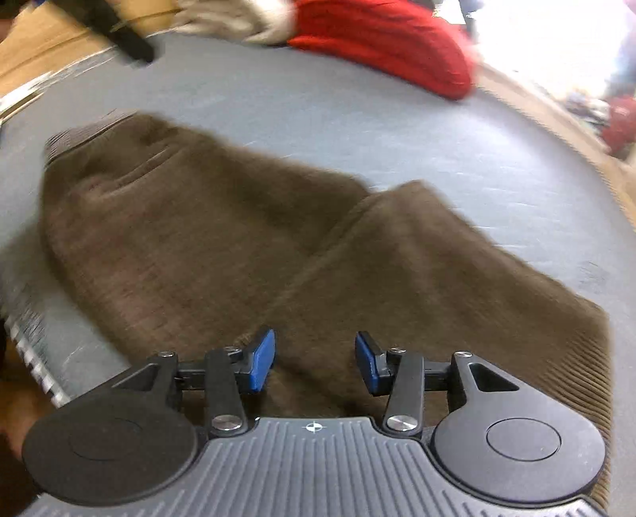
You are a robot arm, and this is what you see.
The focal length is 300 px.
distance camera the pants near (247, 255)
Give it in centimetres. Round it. About 18 centimetres.
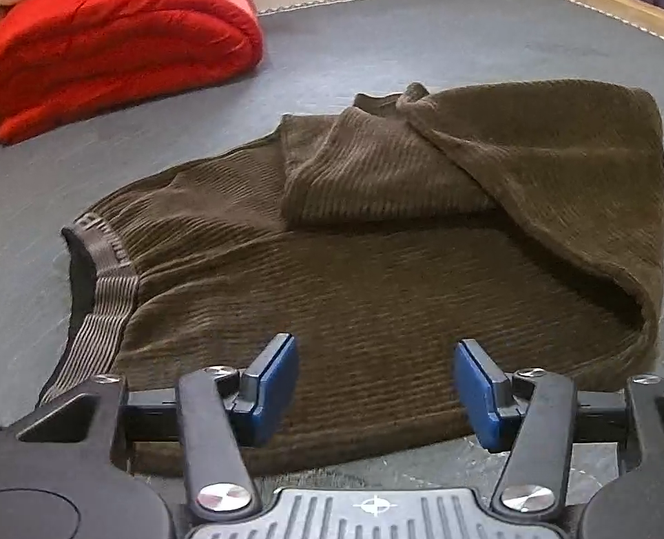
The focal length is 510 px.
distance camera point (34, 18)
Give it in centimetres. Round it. About 76 centimetres.
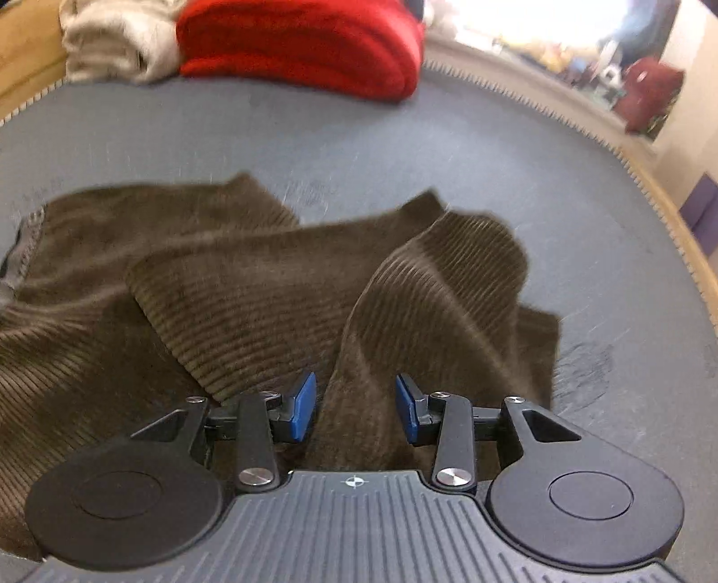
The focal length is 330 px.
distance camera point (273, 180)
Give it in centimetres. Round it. About 39 centimetres.
